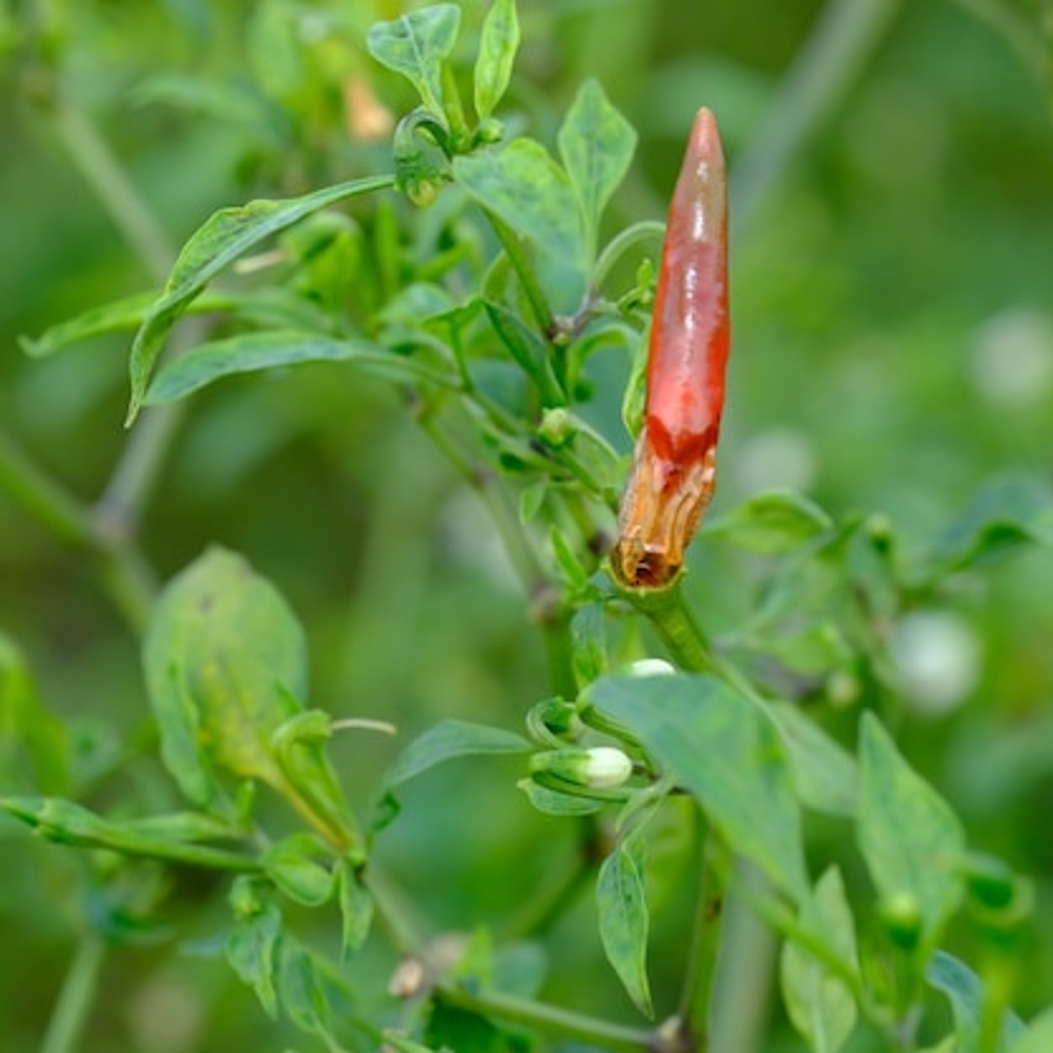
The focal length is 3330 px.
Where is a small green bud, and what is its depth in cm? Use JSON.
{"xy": [584, 766], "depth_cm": 36.3}
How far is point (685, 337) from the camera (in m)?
0.35
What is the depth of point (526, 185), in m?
0.36
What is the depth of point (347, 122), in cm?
50.4
